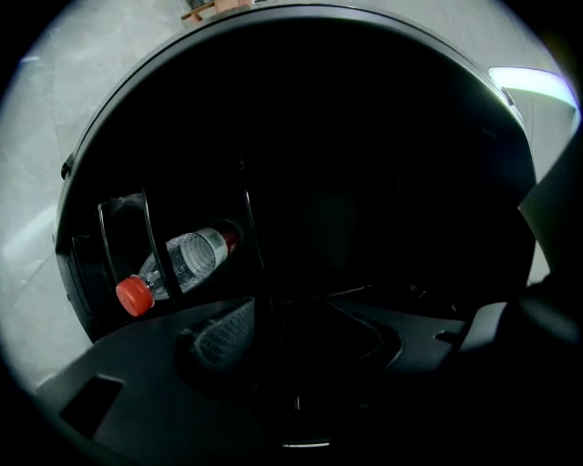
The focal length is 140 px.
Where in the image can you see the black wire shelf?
(146, 238)

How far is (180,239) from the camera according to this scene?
0.146 meters

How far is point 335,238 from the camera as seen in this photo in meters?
0.326

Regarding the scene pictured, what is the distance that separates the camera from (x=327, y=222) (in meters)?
0.319

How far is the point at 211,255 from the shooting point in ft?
0.530

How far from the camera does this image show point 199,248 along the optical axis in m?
0.155

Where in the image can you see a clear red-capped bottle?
(182, 264)

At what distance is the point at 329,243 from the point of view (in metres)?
0.327

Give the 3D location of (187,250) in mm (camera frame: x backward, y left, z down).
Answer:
(-149, 131, 25)

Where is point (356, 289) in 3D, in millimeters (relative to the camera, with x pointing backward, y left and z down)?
(-345, -180, 164)

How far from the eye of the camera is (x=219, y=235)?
0.185 m

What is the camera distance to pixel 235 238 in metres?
0.236
